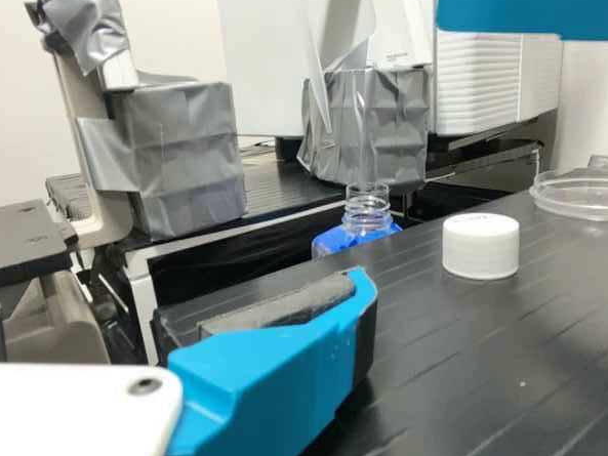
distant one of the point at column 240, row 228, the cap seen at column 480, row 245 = the point at column 240, row 228
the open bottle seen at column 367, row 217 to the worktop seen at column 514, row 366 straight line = 19 cm
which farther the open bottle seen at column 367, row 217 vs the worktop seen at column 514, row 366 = the open bottle
